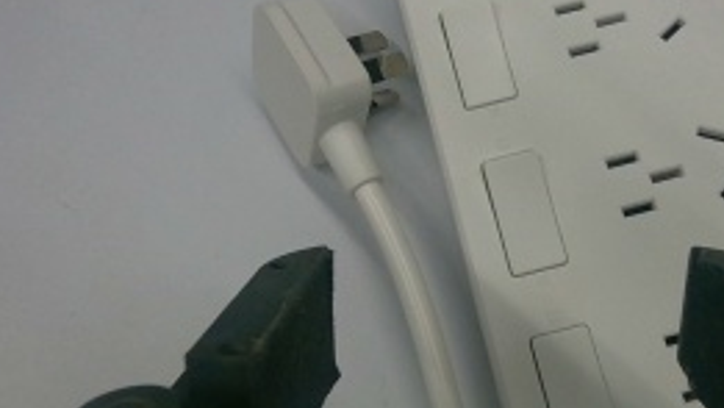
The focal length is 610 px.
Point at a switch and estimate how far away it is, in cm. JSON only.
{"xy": [575, 387], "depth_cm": 13.3}
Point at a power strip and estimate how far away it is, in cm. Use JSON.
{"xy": [625, 156], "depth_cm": 14.7}
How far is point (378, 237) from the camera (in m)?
0.151
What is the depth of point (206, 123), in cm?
18.5
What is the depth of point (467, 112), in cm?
15.2
